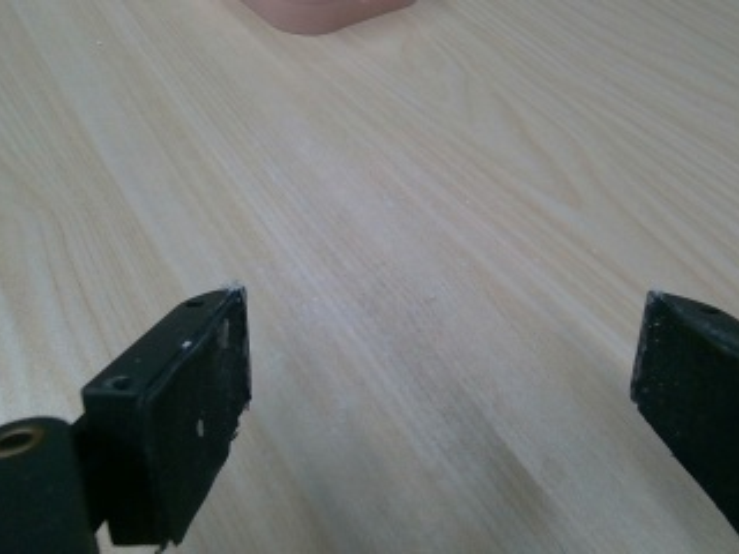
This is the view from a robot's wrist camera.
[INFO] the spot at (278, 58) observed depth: 21.3 cm
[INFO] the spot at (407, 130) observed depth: 19.3 cm
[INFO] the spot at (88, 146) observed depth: 17.6 cm
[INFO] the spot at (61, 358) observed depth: 13.2 cm
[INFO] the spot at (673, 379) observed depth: 8.2 cm
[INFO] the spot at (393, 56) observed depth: 22.0 cm
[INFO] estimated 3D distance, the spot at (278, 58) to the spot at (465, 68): 8.1 cm
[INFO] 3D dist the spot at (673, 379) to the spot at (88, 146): 18.5 cm
